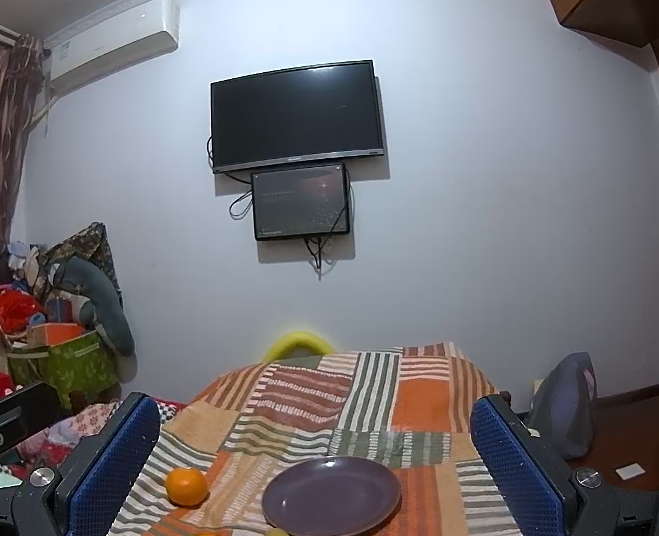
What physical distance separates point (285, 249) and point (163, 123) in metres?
0.890

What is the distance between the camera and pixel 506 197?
1.476m

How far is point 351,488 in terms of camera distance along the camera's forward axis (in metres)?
0.470

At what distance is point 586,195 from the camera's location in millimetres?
1433

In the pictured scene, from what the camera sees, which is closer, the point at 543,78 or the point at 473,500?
the point at 473,500

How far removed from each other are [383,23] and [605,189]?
131.5cm

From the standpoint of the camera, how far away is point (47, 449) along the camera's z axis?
2.480 ft

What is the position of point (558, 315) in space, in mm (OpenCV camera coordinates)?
(1073, 200, 1483)

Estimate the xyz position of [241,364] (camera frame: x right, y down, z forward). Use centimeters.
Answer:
(-40.2, 43.9, 163.1)

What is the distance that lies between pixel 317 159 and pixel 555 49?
1.391m

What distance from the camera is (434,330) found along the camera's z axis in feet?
5.063

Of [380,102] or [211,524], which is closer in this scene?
[211,524]

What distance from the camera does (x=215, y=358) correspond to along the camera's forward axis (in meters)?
1.641

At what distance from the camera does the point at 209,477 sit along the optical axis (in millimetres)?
523

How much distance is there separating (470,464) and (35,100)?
9.043 feet

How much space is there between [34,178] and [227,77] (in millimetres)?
1355

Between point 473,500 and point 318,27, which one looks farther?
point 318,27

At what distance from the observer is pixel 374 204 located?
1532 mm

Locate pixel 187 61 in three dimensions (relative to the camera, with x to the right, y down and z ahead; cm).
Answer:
(-69.5, -105.4, 155.9)

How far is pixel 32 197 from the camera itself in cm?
169.0

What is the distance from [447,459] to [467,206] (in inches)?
45.92
